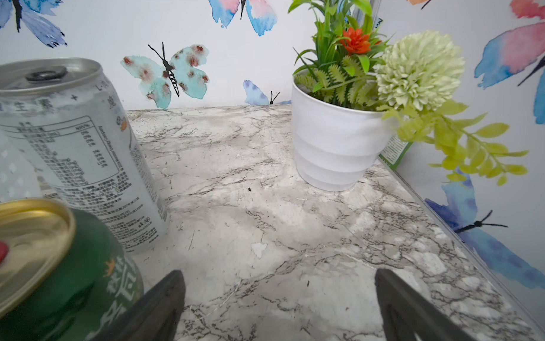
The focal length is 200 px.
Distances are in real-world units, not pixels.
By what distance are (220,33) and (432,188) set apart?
0.435m

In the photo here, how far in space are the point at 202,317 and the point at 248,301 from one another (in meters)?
0.037

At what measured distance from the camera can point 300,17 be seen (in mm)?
380

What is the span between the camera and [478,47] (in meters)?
0.234

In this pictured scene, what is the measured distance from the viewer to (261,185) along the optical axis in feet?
0.870

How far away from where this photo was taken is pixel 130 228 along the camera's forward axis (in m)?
0.168

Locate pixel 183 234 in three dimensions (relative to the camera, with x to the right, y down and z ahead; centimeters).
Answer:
(-9.2, 6.1, 20.8)

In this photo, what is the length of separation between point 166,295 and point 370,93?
19.8 centimetres

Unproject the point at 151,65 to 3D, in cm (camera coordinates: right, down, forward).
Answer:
(-22.3, -18.1, 37.0)

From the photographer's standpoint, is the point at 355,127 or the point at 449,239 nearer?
the point at 355,127

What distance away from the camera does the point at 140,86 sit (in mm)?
384

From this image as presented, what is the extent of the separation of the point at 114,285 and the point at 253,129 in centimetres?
30.1

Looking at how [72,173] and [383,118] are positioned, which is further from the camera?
[383,118]

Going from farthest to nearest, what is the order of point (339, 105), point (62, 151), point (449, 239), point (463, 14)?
point (463, 14) > point (449, 239) > point (339, 105) > point (62, 151)

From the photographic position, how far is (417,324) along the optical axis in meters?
0.070

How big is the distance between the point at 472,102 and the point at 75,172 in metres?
0.399

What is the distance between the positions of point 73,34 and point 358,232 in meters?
0.511

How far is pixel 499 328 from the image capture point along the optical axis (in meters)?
0.161

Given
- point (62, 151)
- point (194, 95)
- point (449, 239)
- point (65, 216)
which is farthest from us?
point (194, 95)

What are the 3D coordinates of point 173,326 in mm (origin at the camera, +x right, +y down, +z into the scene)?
(-44, 65, 90)

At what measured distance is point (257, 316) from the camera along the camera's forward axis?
0.523ft

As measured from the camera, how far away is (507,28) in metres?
0.209
